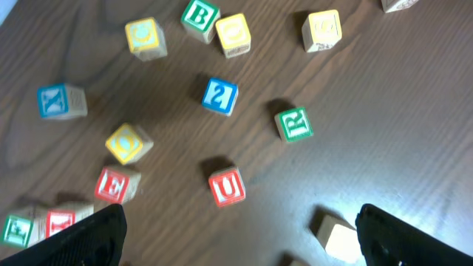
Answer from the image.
Operator: If the gripper were lined up over the block near (232,26) but meant to reach the wooden cube near (128,143), which way should it shift in the image, left or right?
Robot: Left.
Operator: If the left half of the photo were blacked out, could you still see the wooden cube near (128,143)?
Robot: No.
